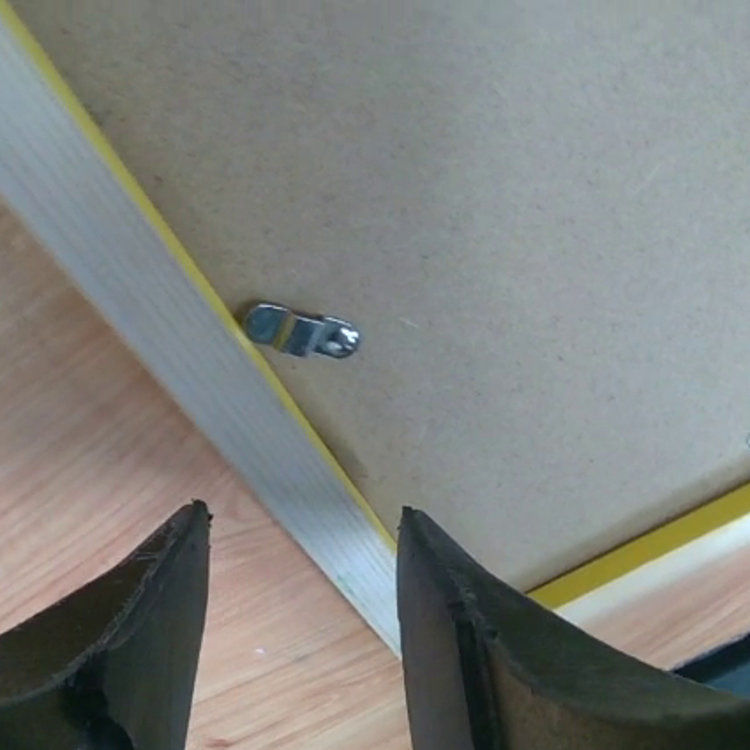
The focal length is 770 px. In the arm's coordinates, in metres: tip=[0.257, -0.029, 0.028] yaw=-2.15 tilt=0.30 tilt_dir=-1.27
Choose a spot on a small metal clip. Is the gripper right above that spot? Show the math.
Small metal clip: at (297, 334)
Where the gripper would land: (291, 484)
Offset right in the picture ≈ 0.002 m
Offset up in the picture ≈ 0.032 m
Picture right, in the arm's axes = (cos(yaw), sin(yaw)) = (cos(-2.15), sin(-2.15)) = (-0.547, -0.837)
Picture up, in the arm's axes = (-sin(yaw), cos(yaw)) = (0.837, -0.547)
Move = offset right × picture right + offset up × picture up = 0.002 × (-0.547, -0.837) + 0.032 × (0.837, -0.547) = (0.026, -0.019) m
Target = tip + move = (0.257, -0.029) + (0.026, -0.019) = (0.283, -0.048) m
Distance to move = √(0.026² + (-0.019)²) = 0.032 m
Lined up (within 0.02 m)? 0.032 ≥ 0.02, so no
